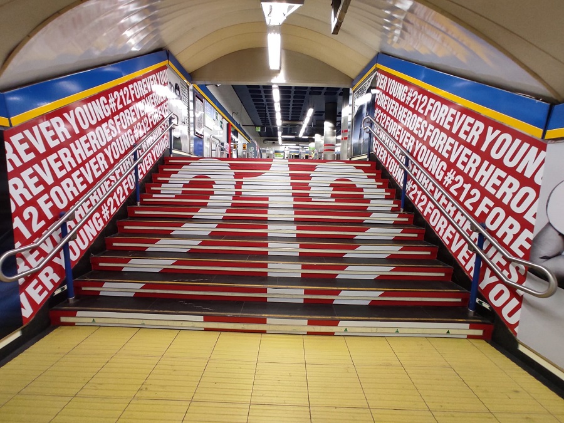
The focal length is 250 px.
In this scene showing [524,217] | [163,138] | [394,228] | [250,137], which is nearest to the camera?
[524,217]

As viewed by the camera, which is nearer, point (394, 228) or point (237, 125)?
point (394, 228)

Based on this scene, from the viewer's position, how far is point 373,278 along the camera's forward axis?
2.92 meters

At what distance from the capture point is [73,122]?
9.34 feet

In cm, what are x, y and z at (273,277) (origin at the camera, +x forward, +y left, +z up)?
(292, 10, -77)

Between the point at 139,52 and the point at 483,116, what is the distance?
199 inches

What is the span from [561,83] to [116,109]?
4.86 metres

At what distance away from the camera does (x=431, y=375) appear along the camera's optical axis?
194 centimetres

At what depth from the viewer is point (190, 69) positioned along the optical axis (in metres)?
6.46

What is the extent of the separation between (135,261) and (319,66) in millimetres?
6433

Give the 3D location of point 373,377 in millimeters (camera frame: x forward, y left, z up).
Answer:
(1902, -697, -1260)

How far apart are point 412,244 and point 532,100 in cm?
188

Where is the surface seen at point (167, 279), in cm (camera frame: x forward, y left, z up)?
(277, 126, -75)

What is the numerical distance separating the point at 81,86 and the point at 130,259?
2.13 meters

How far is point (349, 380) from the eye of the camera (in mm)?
1862

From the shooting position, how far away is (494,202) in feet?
8.18

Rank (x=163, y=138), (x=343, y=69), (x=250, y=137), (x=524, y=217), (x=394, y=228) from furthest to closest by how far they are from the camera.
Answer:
(x=250, y=137) > (x=343, y=69) > (x=163, y=138) > (x=394, y=228) > (x=524, y=217)

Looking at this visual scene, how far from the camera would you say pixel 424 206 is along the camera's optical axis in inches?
139

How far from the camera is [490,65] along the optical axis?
2396 mm

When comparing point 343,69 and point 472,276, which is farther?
point 343,69

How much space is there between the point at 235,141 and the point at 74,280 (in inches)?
517

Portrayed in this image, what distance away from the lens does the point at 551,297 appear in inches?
75.8

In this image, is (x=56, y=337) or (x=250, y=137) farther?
(x=250, y=137)
